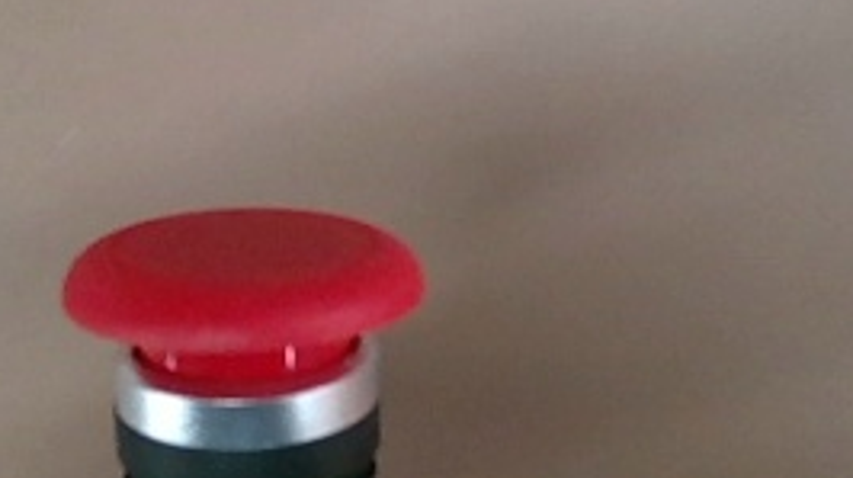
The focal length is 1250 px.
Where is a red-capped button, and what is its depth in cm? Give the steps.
Pixel: (238, 299)
Edges: (65, 301), (415, 301)
Span in pixels = 415 - 65 = 350 px
Actual span ≈ 3.7 cm
Distance from the camera = focal length * actual span / span in pixels = 1250 * 3.7 / 350 = 13.2 cm
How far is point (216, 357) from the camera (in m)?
0.129
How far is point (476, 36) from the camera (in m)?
0.368
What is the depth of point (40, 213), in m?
0.399
